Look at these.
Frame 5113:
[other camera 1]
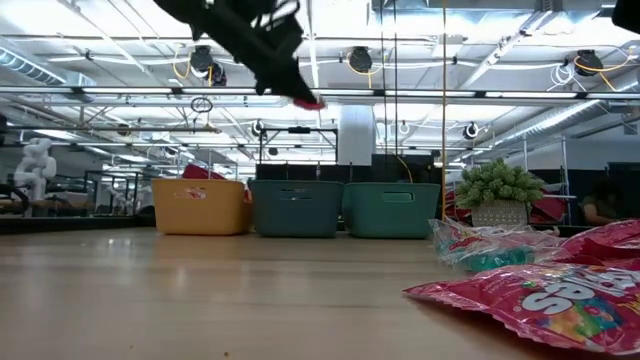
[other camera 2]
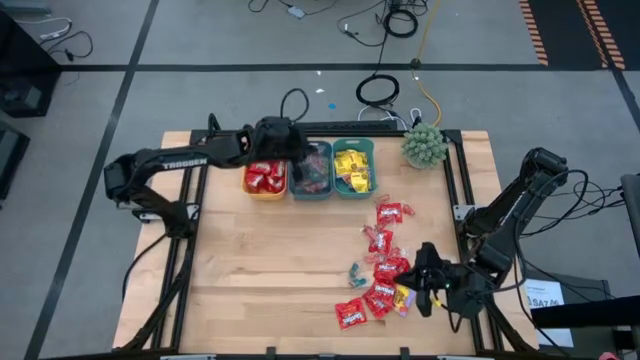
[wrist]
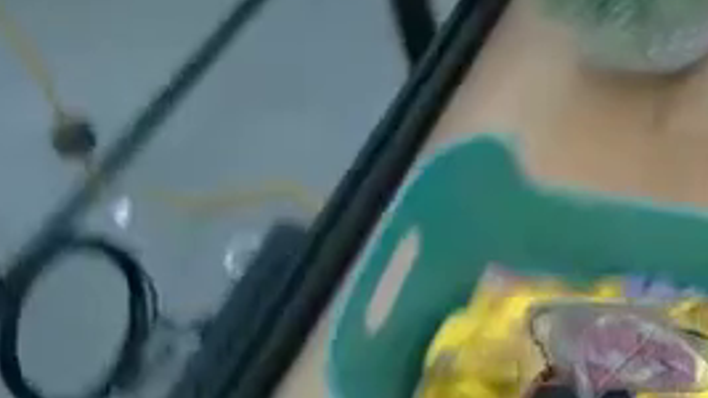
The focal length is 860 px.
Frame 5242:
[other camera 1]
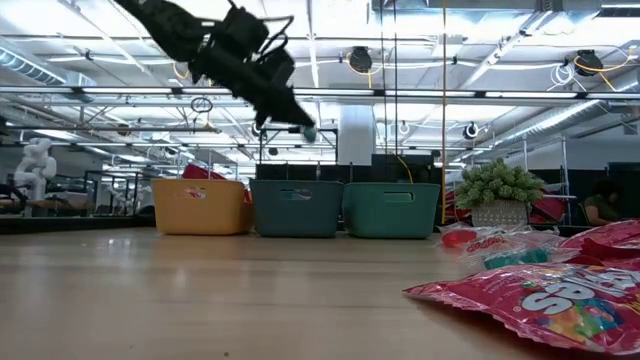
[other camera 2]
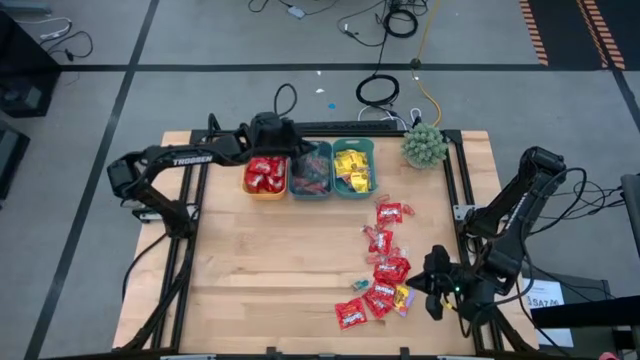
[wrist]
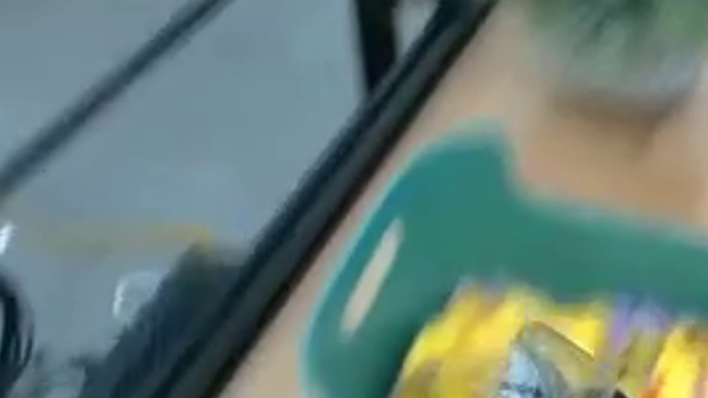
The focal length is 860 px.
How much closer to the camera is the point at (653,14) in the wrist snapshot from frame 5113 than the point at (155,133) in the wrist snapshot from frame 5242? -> 147 centimeters
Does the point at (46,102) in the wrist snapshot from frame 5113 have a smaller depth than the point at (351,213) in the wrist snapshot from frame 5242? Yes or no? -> no
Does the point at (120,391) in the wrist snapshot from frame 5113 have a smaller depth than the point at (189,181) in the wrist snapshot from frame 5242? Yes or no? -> yes
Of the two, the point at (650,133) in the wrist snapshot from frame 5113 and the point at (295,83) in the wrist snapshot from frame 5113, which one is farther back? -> the point at (295,83) in the wrist snapshot from frame 5113
